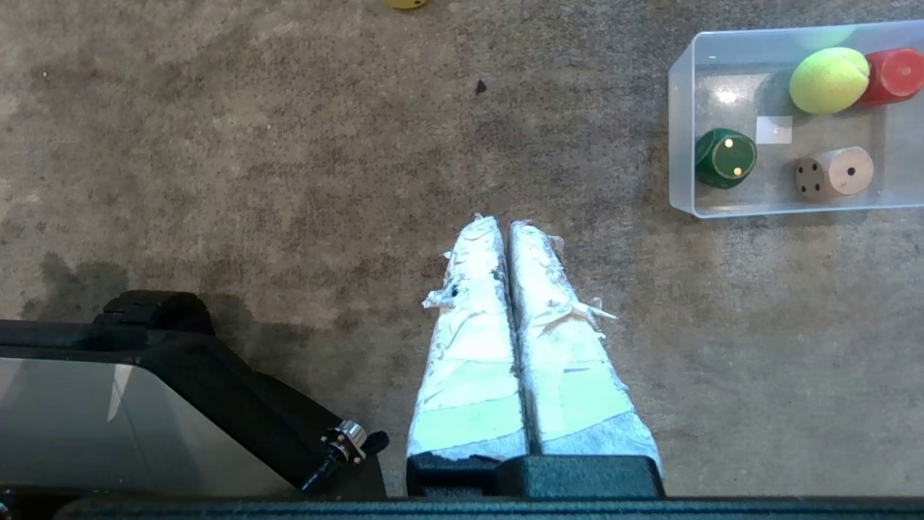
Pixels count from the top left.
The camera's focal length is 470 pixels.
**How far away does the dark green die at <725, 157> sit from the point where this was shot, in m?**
About 0.48 meters.

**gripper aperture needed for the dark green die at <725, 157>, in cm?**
About 6 centimeters.

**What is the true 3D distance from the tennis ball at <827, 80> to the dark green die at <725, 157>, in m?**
About 0.13 meters.

